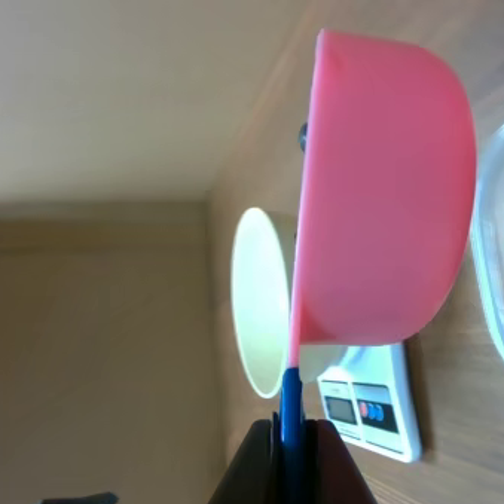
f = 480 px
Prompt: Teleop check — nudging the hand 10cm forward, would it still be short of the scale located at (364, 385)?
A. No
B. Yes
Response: B. Yes

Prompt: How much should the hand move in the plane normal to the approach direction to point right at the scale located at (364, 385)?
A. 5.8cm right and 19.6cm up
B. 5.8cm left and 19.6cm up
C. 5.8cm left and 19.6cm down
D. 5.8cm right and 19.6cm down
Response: D. 5.8cm right and 19.6cm down

